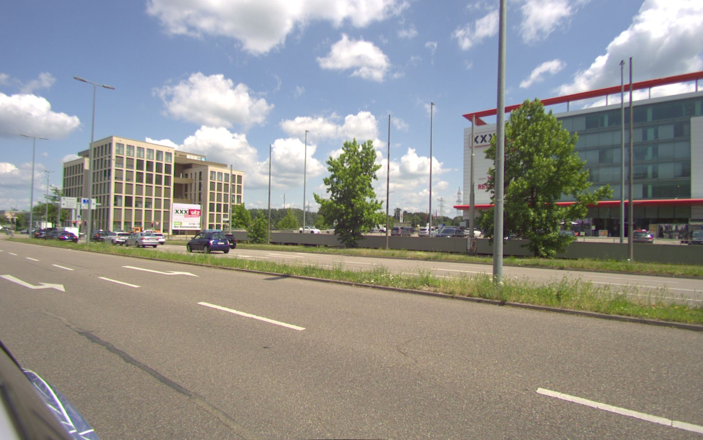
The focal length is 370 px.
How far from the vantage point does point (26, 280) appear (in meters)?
10.7

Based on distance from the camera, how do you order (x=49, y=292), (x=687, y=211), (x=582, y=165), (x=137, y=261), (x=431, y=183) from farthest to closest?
(x=687, y=211) > (x=431, y=183) > (x=582, y=165) > (x=137, y=261) > (x=49, y=292)

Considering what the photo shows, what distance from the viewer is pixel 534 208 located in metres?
24.5

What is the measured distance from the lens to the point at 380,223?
35.0 metres

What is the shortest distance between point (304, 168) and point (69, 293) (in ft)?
129

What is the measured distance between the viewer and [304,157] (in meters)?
46.7

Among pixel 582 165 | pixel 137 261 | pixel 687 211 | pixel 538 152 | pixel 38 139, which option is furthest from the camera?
pixel 687 211

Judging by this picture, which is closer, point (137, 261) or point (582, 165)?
point (137, 261)

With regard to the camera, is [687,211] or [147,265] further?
[687,211]

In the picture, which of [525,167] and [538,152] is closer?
[538,152]

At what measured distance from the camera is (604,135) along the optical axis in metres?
70.4

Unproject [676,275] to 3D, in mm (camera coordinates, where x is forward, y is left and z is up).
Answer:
(15400, -13920, -2322)

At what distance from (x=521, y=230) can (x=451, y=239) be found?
8014mm

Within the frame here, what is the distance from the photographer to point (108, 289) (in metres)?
9.09

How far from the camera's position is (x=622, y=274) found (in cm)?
1646

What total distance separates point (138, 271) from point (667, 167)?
82.9m

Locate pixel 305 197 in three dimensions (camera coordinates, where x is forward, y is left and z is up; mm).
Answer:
(46621, 5234, 2596)

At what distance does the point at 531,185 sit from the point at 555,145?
4968mm

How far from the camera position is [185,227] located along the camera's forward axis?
6127 cm

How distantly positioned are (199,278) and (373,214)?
2401 cm

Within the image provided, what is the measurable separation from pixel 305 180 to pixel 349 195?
512 inches

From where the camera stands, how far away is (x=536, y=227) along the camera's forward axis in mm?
24333

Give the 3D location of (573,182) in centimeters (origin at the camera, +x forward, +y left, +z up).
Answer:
(2225, -1387, 214)
